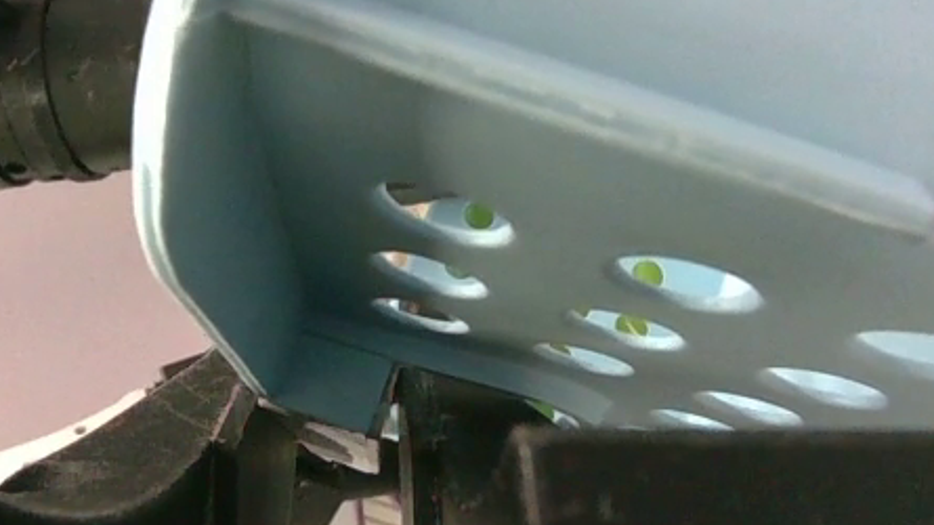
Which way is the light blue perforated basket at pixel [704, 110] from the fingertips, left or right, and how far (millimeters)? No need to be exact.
25 mm right.
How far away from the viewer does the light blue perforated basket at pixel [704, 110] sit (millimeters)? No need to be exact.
55 mm.
